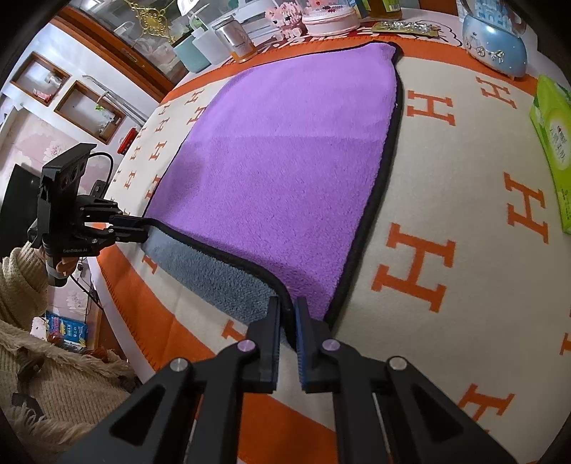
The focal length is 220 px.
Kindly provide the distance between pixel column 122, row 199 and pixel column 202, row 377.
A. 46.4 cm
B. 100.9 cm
A
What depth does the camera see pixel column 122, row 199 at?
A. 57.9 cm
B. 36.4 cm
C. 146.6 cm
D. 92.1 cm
B
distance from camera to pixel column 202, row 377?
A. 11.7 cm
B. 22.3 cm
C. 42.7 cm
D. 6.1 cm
D
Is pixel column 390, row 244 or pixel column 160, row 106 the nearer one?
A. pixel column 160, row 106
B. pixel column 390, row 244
B
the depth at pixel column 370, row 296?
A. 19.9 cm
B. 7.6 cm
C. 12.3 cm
C
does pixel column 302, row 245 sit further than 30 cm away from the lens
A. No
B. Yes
A
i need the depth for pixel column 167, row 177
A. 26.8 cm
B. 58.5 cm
A
